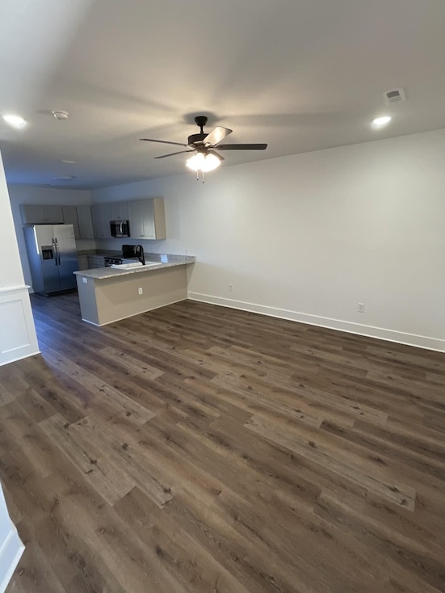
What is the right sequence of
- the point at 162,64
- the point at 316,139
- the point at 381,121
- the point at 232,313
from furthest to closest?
the point at 232,313, the point at 316,139, the point at 381,121, the point at 162,64

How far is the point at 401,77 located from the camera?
1.78 m

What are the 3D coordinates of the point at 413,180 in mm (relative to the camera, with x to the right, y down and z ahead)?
(2207, -1356, 3130)

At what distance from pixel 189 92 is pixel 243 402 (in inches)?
102

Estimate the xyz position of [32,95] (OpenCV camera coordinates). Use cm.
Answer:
(-138, -147, 188)

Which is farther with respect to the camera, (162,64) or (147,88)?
(147,88)

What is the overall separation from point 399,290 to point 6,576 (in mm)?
4148

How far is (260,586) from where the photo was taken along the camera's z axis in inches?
52.0

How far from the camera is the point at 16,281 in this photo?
3291mm

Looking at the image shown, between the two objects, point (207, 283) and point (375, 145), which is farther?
point (207, 283)

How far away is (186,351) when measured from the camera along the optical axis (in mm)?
3530

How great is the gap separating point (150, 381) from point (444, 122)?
4.00 metres

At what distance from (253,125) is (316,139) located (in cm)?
98

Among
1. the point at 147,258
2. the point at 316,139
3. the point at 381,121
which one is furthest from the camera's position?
the point at 147,258

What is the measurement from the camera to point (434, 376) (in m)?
2.89

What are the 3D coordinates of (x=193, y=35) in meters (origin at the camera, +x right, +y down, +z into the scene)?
(-0.15, -1.35, 1.33)

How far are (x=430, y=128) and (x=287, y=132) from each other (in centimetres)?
154

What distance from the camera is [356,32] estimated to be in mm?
1343

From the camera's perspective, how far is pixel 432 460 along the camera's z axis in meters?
1.96

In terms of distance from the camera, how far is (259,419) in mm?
2354

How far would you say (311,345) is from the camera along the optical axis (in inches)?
143

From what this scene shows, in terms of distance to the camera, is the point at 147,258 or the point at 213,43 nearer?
the point at 213,43

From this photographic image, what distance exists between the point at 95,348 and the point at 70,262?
3.81m
